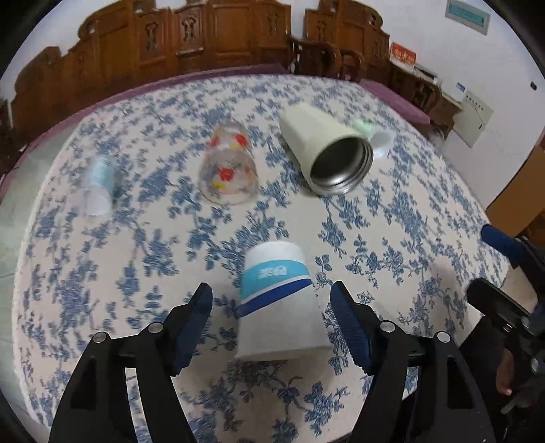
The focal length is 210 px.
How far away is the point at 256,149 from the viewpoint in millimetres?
306

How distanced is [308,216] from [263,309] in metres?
0.143

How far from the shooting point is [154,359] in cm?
5.5

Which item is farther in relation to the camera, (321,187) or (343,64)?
(343,64)

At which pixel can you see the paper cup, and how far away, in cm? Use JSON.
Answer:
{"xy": [278, 302], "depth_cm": 13.1}

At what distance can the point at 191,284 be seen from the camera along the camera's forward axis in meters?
0.189

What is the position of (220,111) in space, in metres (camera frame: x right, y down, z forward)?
(-0.107, -0.247, 0.373)

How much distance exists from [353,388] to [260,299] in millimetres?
133

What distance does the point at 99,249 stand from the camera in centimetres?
19.2

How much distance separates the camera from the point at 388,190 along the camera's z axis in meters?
0.290

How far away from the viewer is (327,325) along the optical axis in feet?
0.590

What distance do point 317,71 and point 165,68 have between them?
838 mm

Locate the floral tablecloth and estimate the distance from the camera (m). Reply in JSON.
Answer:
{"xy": [392, 245], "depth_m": 0.234}

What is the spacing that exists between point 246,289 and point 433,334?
229 millimetres

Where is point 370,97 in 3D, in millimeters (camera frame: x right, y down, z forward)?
(338, -459, 552)

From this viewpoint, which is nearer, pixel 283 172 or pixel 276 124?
pixel 283 172

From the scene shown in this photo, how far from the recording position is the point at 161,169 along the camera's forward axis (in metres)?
0.270

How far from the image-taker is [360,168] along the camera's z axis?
0.830ft

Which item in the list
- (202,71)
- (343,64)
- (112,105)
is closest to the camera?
(112,105)
